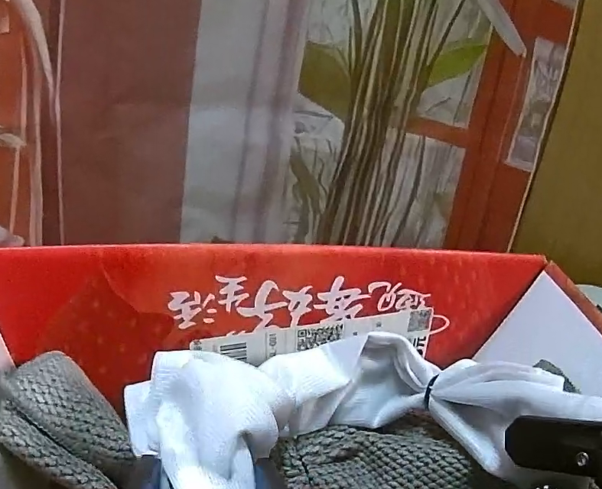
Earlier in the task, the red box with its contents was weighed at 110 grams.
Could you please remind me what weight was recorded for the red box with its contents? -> 110 grams
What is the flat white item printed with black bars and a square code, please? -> A barcode label
How far into the scene is the white cloth near (336, 383), counting from the camera? No need to be exact. -> about 23 cm
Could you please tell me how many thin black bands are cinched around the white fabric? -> One black band
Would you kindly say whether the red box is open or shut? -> The red box is open.
